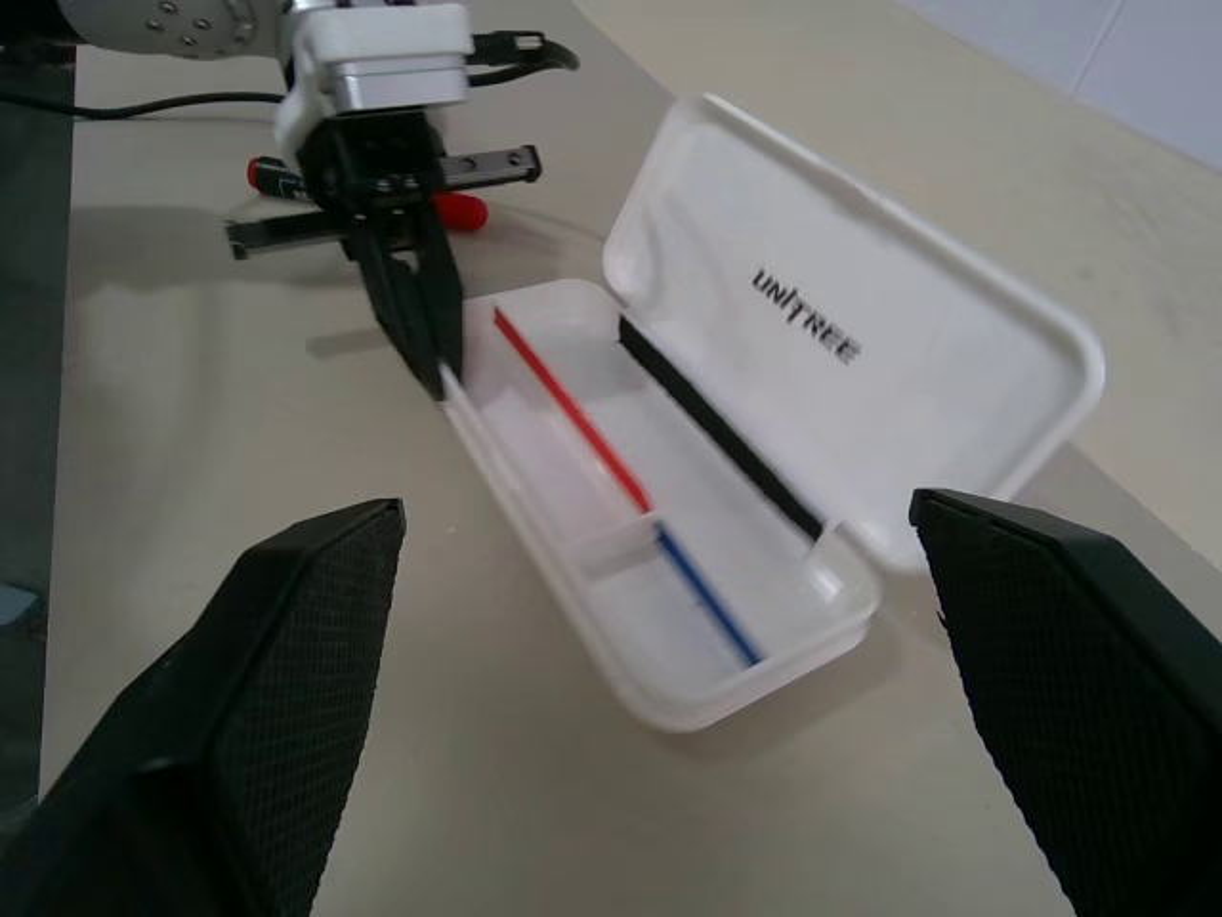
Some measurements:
To set a block down between the lid and the black strip in the image, which side of the black strip should it go on, right or left? Answer in JSON.

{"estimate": "right"}

Which direction, right or left, in the image should the black strip be carried to place it onto the lid? Answer in JSON.

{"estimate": "right"}

